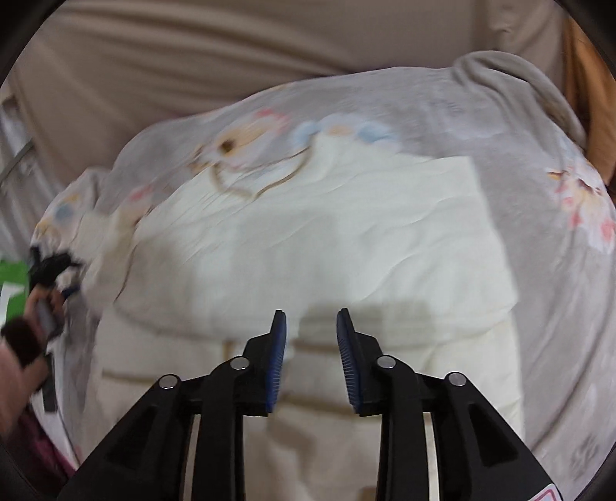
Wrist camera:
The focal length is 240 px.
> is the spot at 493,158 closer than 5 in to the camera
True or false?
False
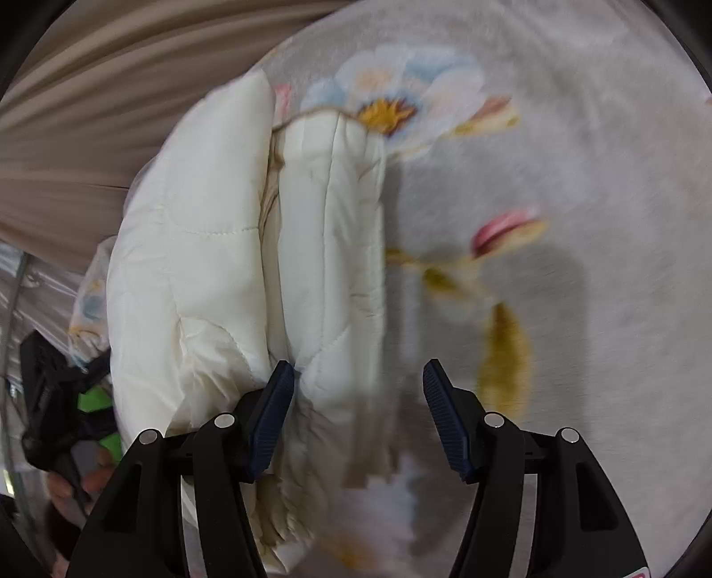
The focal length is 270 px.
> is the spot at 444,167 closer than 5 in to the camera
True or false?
False
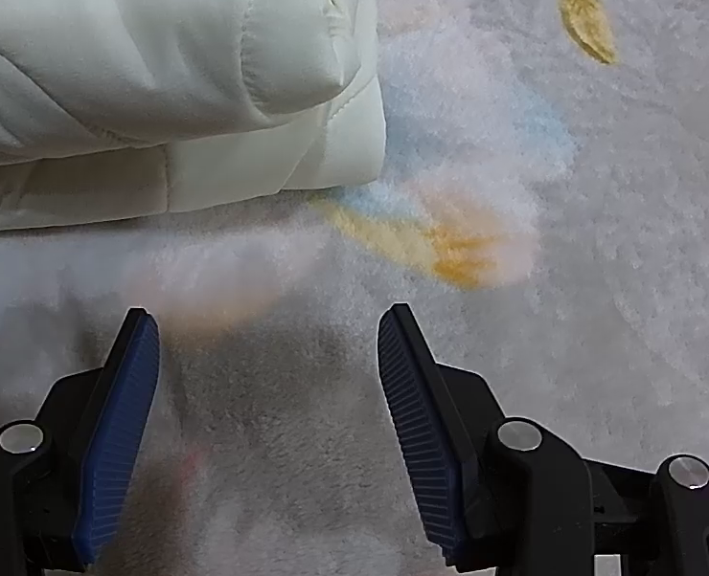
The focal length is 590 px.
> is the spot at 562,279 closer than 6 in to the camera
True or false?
False
